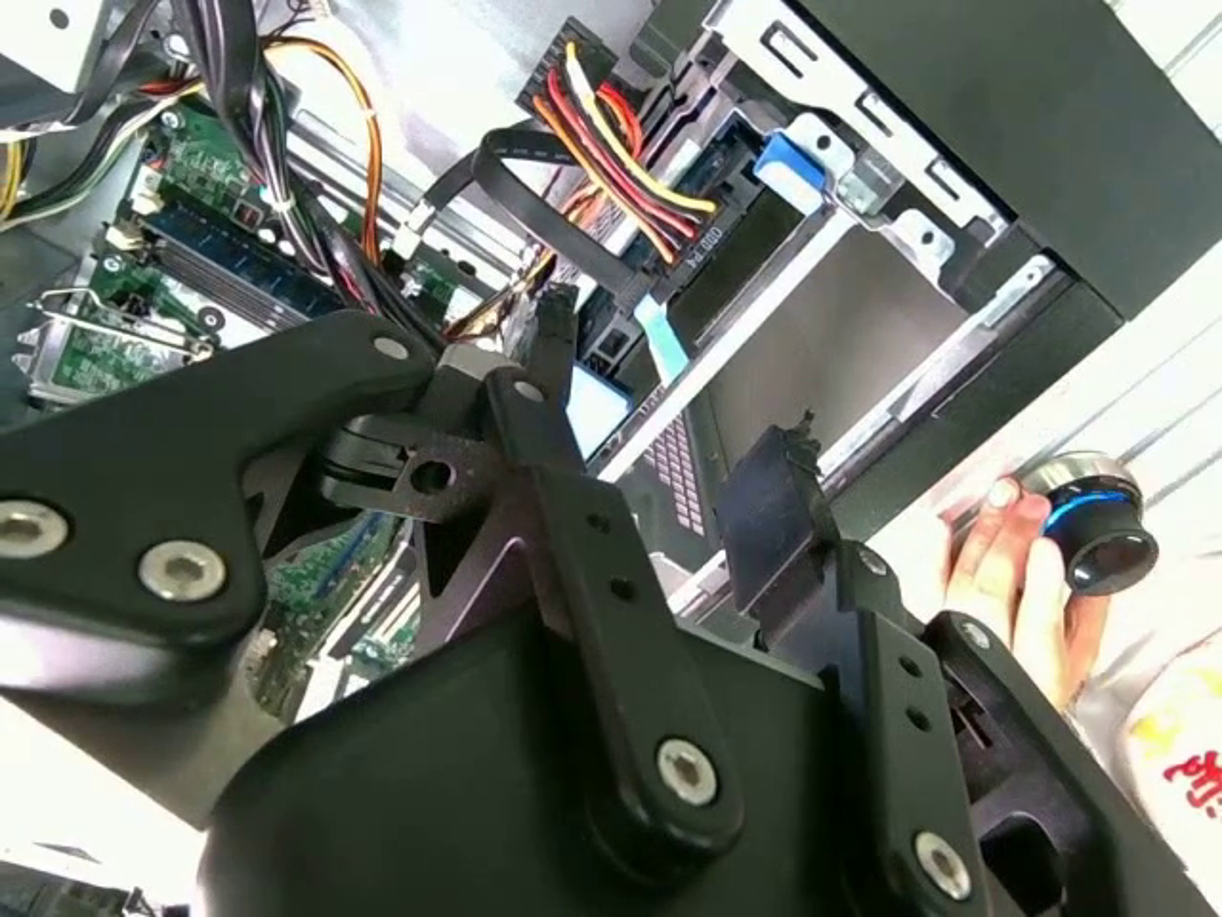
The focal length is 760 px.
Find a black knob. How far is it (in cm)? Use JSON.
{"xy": [1110, 553], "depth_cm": 38.5}
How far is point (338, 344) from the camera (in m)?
0.10
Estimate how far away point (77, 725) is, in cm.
5.7
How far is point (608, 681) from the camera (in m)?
0.07
